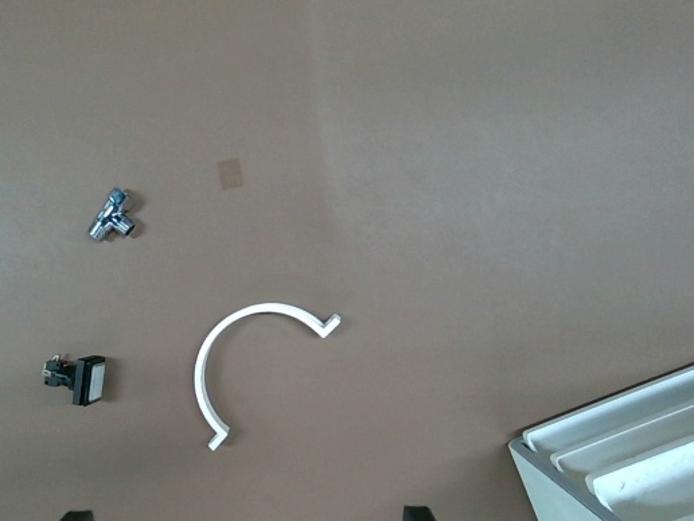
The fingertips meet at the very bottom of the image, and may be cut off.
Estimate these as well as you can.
1. How far is the white curved clip beyond where the jaws currently end, along the gripper axis?
0.403 metres.
